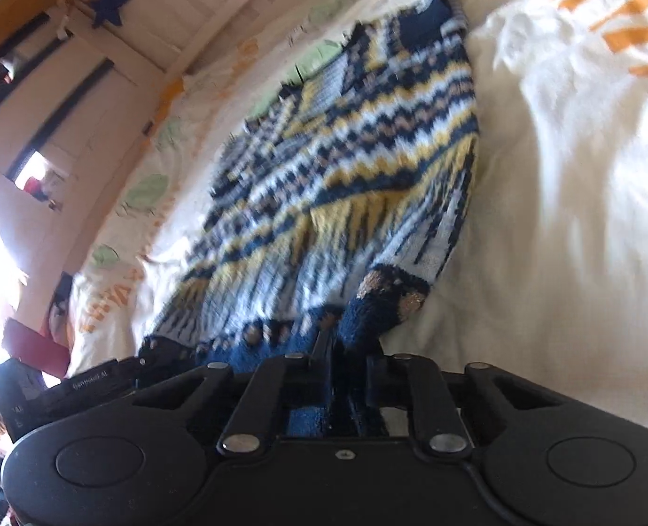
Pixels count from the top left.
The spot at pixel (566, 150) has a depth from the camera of 13.0 centimeters.
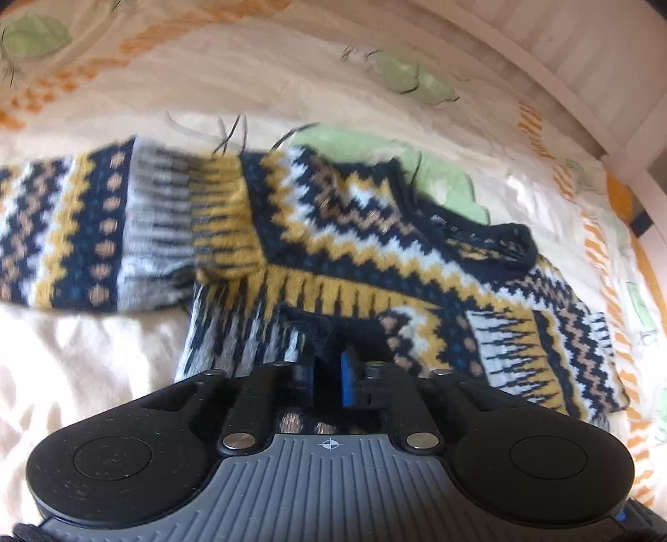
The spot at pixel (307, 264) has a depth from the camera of 18.9 centimeters.
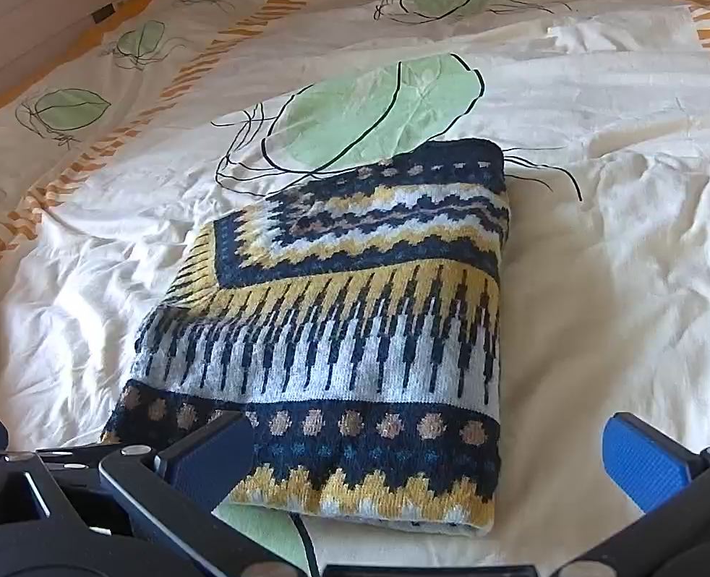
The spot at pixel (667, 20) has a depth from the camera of 54.4 centimeters.
